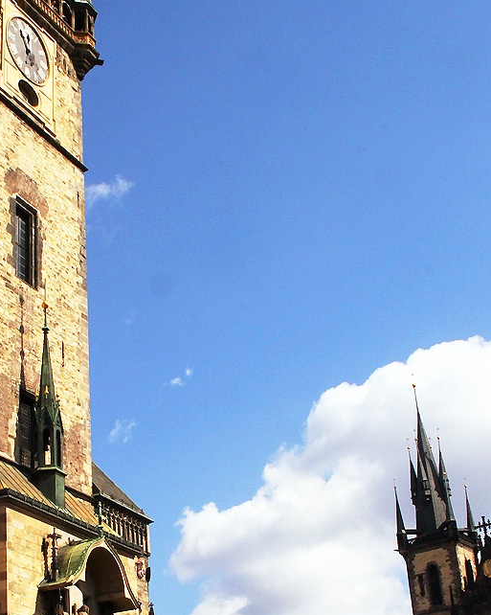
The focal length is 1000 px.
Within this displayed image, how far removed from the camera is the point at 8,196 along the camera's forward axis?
85.2ft

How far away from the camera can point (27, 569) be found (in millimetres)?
19995

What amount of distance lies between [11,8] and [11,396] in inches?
476

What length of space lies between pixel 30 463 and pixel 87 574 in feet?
10.0

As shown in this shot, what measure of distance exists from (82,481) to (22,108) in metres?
10.5

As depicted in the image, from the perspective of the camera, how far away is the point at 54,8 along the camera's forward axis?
31439mm

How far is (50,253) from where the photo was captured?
90.0 feet

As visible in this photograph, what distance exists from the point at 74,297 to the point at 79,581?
9.27 m

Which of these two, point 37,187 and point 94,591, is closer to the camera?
point 94,591

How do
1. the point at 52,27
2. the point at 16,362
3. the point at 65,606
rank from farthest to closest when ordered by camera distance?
1. the point at 52,27
2. the point at 16,362
3. the point at 65,606

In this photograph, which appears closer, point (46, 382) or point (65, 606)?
point (65, 606)

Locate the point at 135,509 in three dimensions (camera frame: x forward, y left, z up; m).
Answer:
(34.81, 3.89, -7.11)

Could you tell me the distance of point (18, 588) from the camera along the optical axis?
64.0 ft

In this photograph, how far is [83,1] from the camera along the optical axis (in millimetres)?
33027

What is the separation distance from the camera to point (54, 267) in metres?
27.4

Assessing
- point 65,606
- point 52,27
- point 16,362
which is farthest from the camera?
point 52,27

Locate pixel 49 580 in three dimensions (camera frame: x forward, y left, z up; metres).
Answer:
(20.56, 4.12, -5.72)

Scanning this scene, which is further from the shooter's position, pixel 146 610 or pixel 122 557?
pixel 146 610

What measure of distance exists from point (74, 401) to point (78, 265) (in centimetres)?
444

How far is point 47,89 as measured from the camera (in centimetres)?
2983

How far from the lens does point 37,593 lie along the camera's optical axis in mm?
20153

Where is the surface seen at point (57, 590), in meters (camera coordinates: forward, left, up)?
(20.38, 3.90, -5.89)

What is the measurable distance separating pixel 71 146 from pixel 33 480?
11592mm
